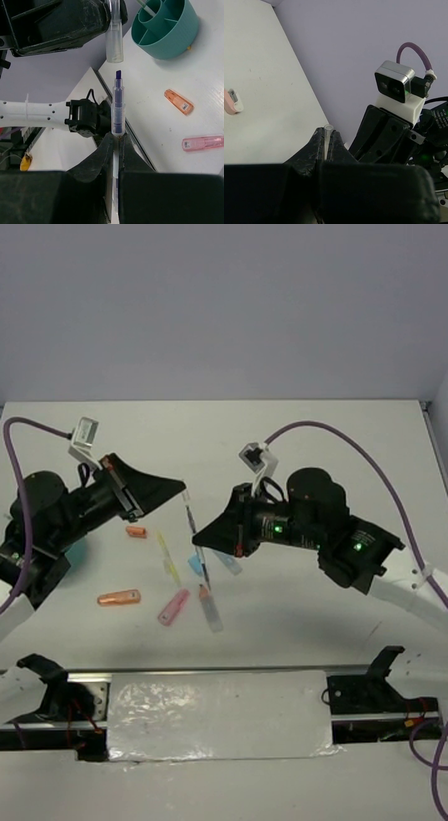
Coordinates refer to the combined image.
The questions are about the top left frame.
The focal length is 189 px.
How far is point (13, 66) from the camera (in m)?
0.632
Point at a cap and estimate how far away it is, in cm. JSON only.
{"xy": [114, 43], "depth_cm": 10.8}
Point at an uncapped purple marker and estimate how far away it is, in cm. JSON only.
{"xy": [117, 108], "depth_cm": 12.6}
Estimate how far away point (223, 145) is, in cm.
34.8
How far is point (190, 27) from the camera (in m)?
0.413
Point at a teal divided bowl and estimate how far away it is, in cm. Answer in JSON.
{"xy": [165, 29], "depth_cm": 43.1}
